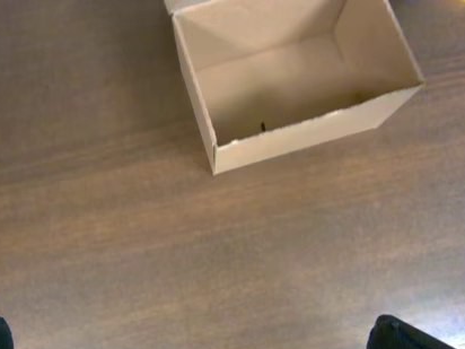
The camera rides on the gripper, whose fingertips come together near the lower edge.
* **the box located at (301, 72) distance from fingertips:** 40.6 centimeters
